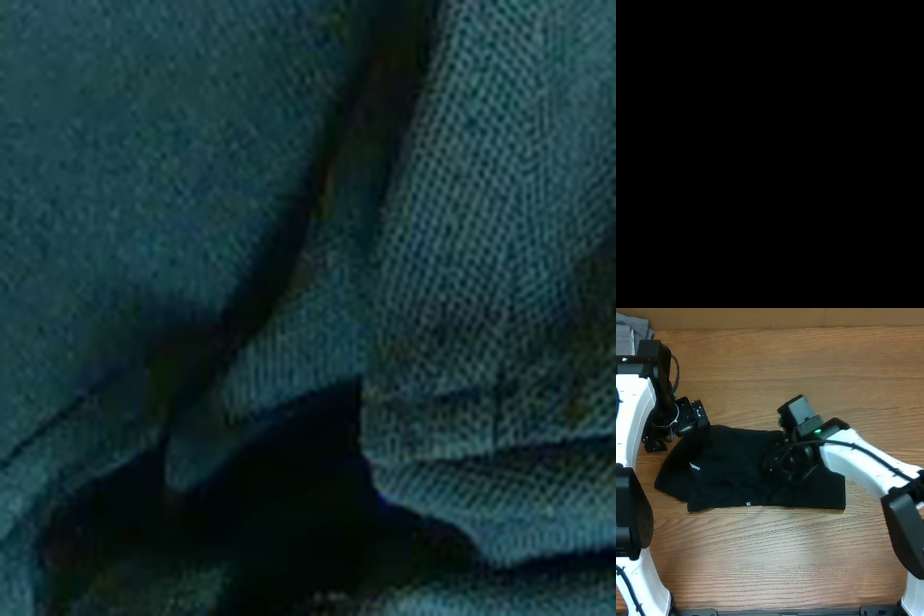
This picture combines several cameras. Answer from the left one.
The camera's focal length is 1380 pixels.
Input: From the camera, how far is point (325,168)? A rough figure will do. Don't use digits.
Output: fifteen centimetres
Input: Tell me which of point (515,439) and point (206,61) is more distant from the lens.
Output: point (206,61)
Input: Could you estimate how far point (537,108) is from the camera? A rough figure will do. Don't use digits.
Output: thirteen centimetres
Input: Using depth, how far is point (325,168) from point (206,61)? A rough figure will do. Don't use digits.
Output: two centimetres
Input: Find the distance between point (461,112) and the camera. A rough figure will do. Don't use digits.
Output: thirteen centimetres
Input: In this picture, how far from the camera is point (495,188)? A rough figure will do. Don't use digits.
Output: thirteen centimetres
